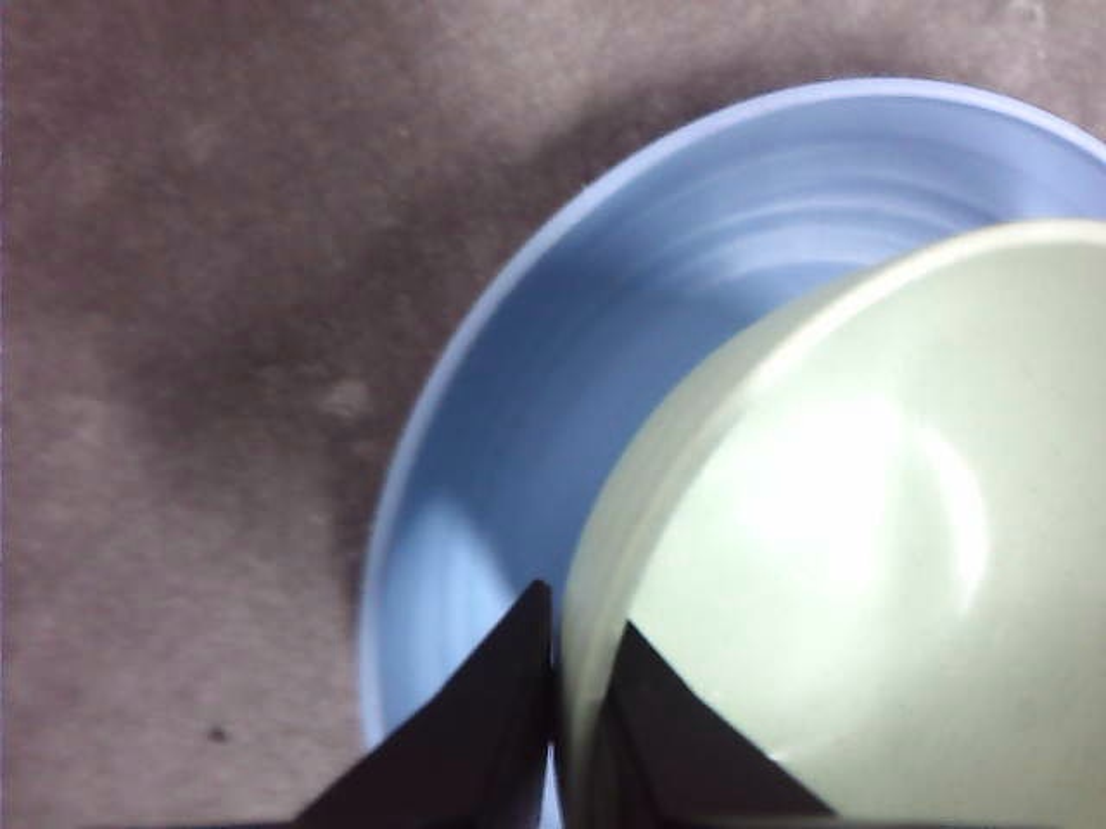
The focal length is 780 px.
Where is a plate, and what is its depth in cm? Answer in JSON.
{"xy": [571, 382], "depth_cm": 15.7}
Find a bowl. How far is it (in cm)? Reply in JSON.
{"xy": [864, 553], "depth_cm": 15.4}
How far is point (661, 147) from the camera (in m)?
0.135
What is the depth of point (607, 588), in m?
0.089
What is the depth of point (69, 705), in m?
0.148
